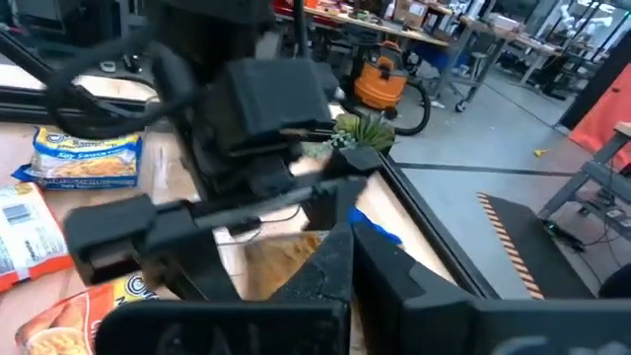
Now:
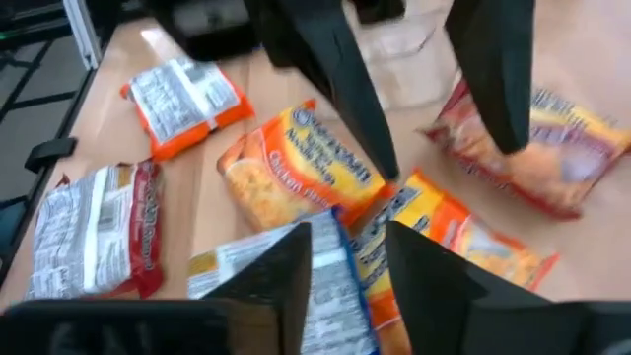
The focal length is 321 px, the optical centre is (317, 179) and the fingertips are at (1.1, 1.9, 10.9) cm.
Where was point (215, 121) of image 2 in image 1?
[28, 272]
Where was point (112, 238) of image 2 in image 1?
out of view
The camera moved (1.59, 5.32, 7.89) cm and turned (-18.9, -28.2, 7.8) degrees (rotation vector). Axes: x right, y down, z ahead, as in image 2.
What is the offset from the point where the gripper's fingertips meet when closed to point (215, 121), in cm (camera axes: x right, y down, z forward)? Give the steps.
Match in image 1: (28, 272)
Lens distortion: small
With the camera's turn undone = (28, 272) rotated by (18.9, 28.2, -7.8) degrees = (249, 173)
Disparity in y = 173 - 121 = 52 px
Pixels from centre = 173 - 179 = -6 px
Depth = (focal length * move down - pixels from centre * move ahead) / disparity = (321 * 5.32 - (-6) * 7.89) / 52 = (1707.72 - (-47.34)) / 52 = 1755.06 / 52 = 33.8 cm
Right of the camera = (x - centre x) * depth / focal length = (215 - 317) * 33.8 / 321 = -10.7 cm
Down from the camera = (y - centre y) * depth / focal length = (121 - 179) * 33.8 / 321 = -6.1 cm
Offset = (right, down, depth) - fingertips = (-10.7, -6.1, 33.8) - (1.1, 1.9, 10.9) = (-11.8, -8.0, 22.9) cm
Between the fingers? no
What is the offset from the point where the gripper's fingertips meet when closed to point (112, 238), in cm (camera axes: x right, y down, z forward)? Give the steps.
Match in image 1: out of view, so can't triangulate
Estimated depth ≈ 25.4 cm
Right of the camera ≈ -16.4 cm
Down from the camera ≈ 4.7 cm
Offset = (right, down, depth) - fingertips = (-16.4, 4.7, 25.4) - (1.1, 1.9, 10.9) = (-17.5, 2.8, 14.5) cm
Between the fingers? no
